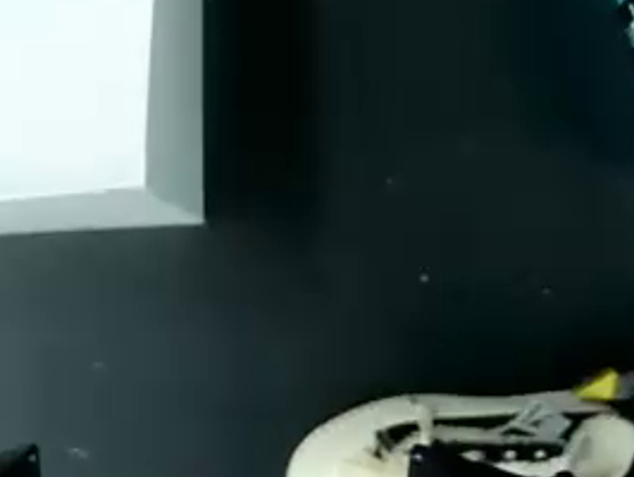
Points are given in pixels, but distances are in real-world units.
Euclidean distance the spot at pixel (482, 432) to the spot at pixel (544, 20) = 338 millimetres
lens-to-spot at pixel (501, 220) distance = 366 millimetres
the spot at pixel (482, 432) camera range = 302 millimetres
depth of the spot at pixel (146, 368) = 344 millimetres
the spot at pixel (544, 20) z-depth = 383 millimetres
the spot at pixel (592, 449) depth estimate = 327 millimetres
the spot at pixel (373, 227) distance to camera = 361 millimetres
